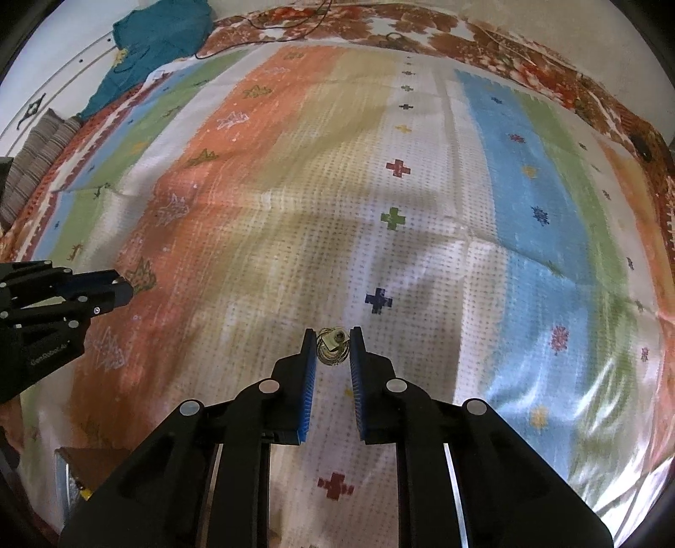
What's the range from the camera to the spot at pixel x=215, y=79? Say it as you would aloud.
thirty centimetres
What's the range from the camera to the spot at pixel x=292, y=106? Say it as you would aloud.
twenty-four centimetres
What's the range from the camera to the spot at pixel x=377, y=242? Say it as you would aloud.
seventeen centimetres
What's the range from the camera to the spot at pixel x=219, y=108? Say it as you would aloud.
twenty-six centimetres
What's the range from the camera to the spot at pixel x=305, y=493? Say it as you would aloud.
eleven centimetres
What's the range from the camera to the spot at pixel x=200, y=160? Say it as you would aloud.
twenty-two centimetres
